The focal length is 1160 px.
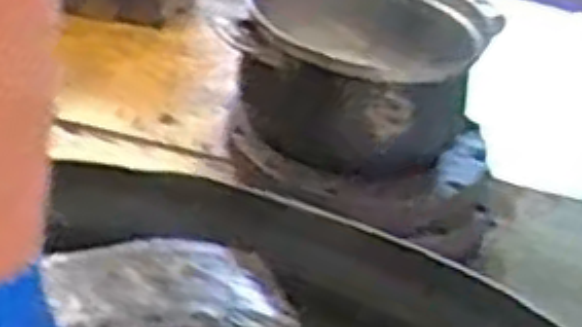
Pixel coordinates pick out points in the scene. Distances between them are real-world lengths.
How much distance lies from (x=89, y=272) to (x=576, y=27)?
1811 millimetres

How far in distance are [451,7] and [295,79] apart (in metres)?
0.23

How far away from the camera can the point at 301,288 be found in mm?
565

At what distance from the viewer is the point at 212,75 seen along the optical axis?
5.580ft

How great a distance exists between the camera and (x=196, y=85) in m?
1.67

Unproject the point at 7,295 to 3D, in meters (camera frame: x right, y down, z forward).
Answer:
(-0.072, 0.034, 0.294)

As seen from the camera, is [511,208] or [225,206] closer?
[225,206]

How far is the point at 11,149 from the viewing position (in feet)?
0.94

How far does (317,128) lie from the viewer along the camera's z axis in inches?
44.23

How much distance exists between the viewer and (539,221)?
132.2 cm

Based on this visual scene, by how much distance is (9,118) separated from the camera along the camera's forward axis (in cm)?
28.0

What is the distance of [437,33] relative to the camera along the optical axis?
3.983ft

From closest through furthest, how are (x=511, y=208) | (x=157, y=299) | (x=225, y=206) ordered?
(x=157, y=299)
(x=225, y=206)
(x=511, y=208)

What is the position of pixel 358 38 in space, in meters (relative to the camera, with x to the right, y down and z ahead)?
(0.072, -0.133, 1.238)

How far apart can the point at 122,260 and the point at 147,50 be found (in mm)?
1286

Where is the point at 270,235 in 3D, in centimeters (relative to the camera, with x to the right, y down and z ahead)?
(-1.0, 3.4, 54.9)

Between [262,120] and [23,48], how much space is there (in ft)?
2.91

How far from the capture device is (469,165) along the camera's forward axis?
3.834ft

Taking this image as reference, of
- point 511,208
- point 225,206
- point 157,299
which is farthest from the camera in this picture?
point 511,208

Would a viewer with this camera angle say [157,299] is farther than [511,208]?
No

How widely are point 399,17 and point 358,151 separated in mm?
181
